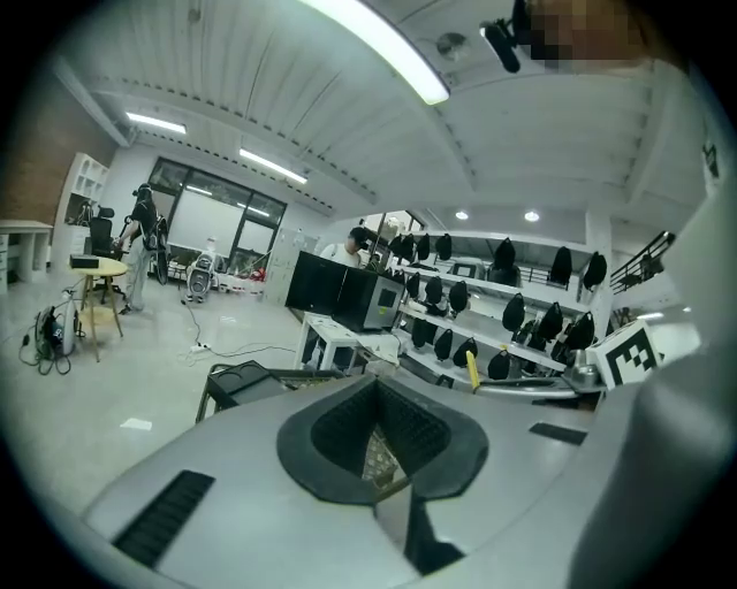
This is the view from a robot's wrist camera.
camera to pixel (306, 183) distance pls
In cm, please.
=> around 348.7 cm
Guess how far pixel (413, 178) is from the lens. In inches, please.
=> around 94.5 in
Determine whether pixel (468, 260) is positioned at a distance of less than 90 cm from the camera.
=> no
